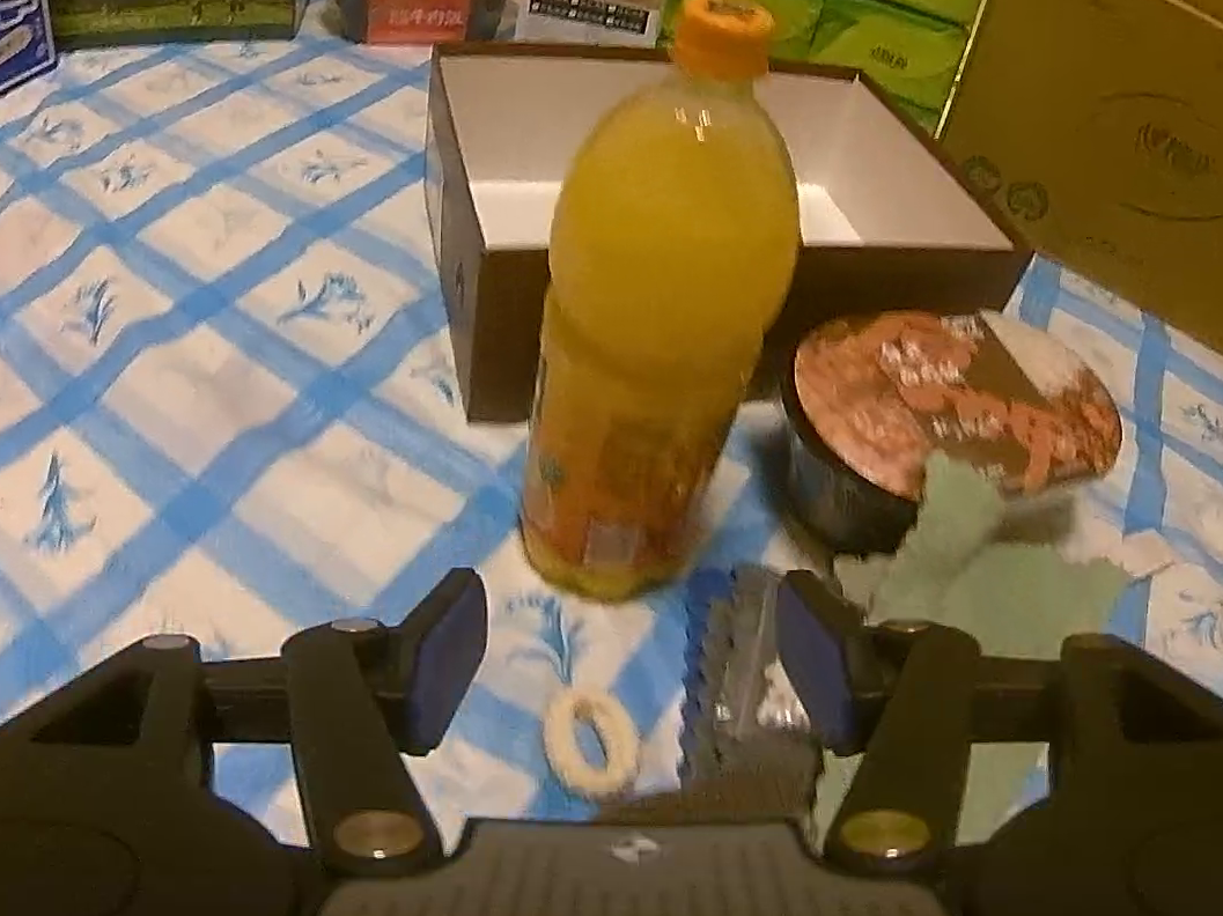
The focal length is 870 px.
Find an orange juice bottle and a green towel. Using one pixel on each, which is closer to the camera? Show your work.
Orange juice bottle: pixel (671, 252), depth ≈ 27.5 cm
Green towel: pixel (1018, 597), depth ≈ 39.8 cm
Comparison: 27.5 < 39.8
Answer: orange juice bottle
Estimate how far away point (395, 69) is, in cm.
75.6
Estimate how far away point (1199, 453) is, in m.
0.568
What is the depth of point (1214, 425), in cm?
60.0
